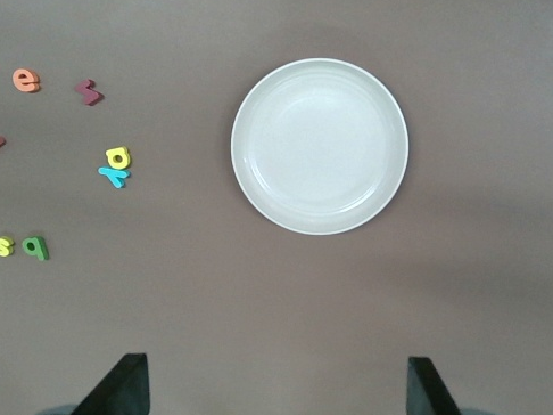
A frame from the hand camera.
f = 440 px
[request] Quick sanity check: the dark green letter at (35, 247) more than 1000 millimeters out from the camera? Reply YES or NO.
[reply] NO
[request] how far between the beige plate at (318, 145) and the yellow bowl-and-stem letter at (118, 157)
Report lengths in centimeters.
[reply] 24.3 centimeters
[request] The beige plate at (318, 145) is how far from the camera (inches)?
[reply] 20.1 inches
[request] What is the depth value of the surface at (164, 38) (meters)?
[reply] 0.503 meters
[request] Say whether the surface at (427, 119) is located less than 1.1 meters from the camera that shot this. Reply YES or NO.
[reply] YES
